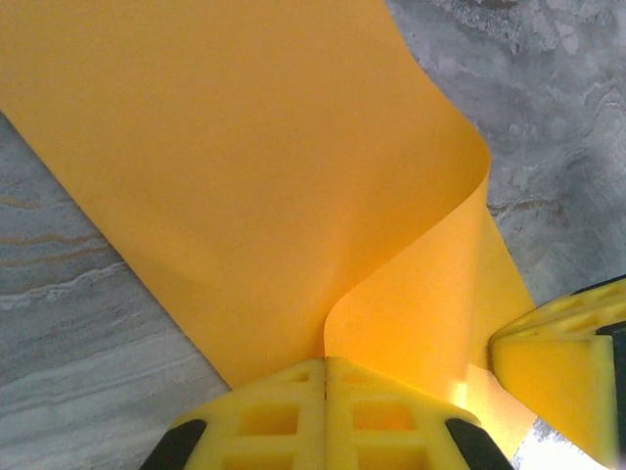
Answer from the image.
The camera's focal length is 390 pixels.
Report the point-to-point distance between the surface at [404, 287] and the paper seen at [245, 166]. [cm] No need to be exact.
I'd say 6 cm.
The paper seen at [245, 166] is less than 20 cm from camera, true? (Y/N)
Y
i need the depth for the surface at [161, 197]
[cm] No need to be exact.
Approximately 8 cm.
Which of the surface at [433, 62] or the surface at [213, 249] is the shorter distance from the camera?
The surface at [213, 249] is in front.
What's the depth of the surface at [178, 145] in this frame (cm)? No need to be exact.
Looks like 8 cm.
